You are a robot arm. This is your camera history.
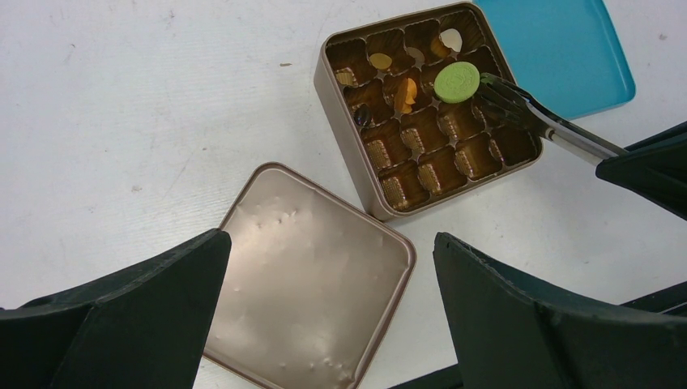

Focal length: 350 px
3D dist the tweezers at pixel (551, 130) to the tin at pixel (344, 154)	191mm
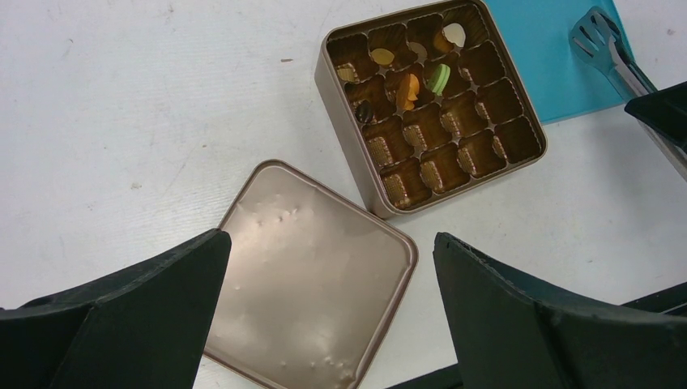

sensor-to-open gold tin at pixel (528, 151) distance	357mm
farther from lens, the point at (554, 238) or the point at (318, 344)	the point at (554, 238)
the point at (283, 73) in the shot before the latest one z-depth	371mm
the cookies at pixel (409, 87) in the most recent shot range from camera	341mm
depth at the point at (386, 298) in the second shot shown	349mm
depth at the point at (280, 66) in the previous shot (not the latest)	371mm
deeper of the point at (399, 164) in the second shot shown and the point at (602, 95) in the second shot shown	the point at (602, 95) in the second shot shown
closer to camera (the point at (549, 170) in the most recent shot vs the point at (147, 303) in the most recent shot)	the point at (147, 303) in the most recent shot
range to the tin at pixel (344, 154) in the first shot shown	361mm
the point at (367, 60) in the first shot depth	355mm
